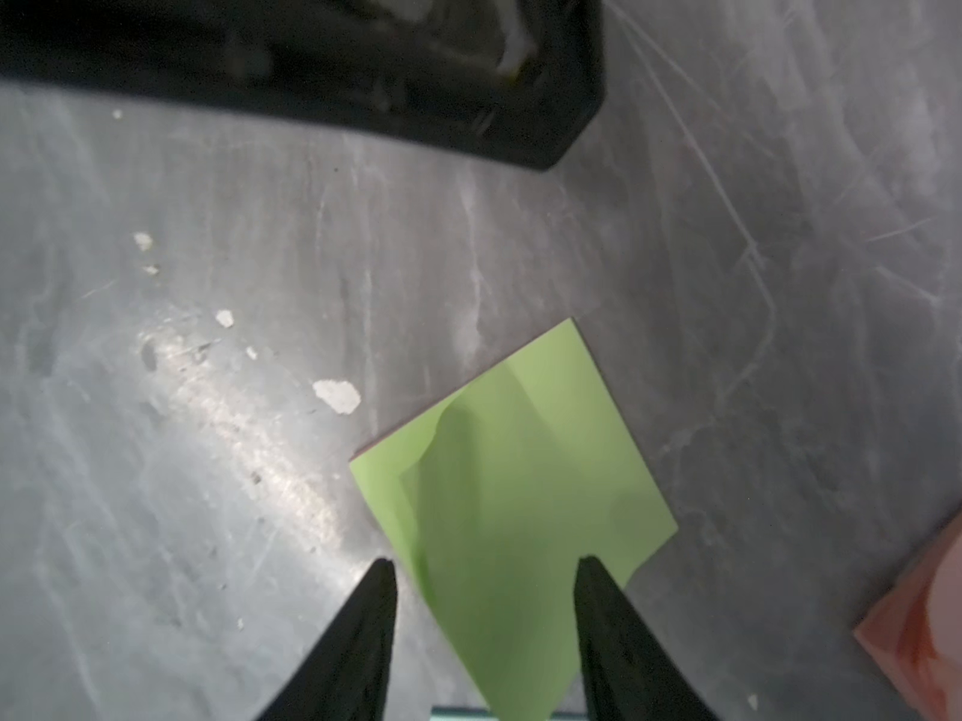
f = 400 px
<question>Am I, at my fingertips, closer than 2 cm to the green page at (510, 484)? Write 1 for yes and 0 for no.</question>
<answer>0</answer>
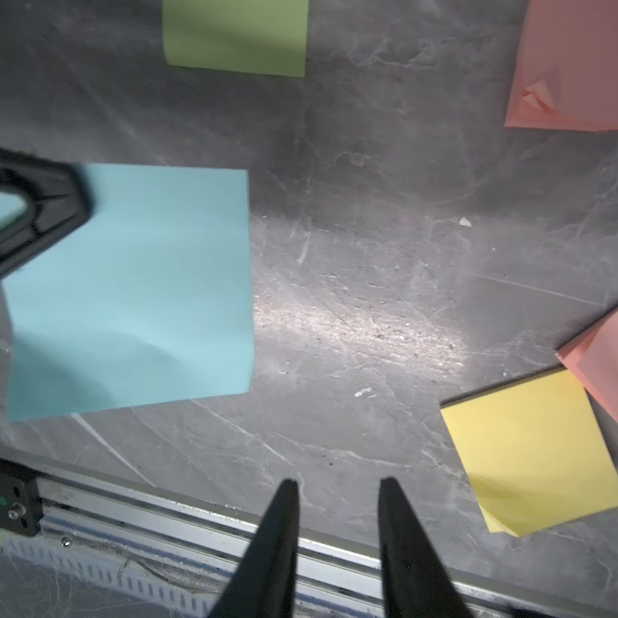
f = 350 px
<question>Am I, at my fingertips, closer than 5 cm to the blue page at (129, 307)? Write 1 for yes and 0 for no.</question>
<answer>0</answer>
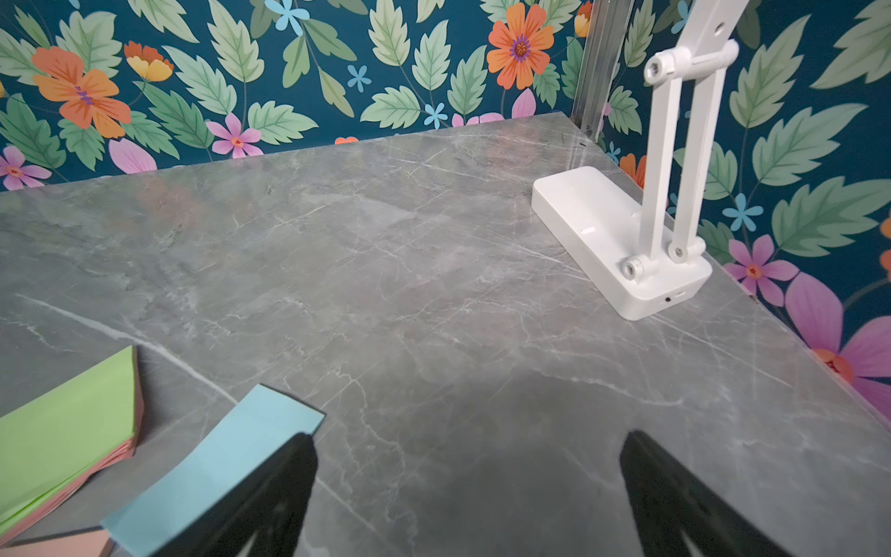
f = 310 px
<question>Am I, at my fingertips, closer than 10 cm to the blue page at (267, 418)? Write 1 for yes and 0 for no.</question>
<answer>0</answer>
